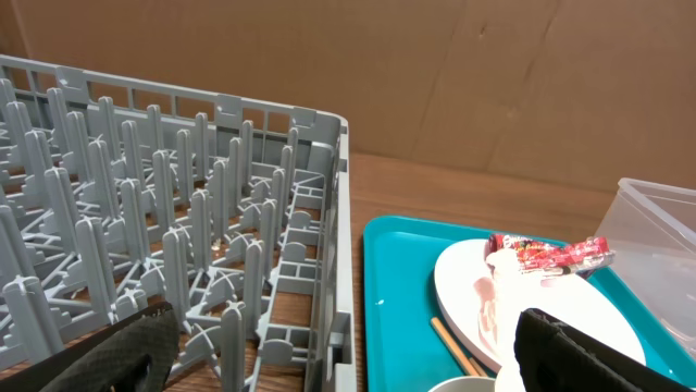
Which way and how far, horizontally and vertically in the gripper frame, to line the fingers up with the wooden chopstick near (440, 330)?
Right 8.0 centimeters; down 16.4 centimeters

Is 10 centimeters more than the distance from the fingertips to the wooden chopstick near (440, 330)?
No

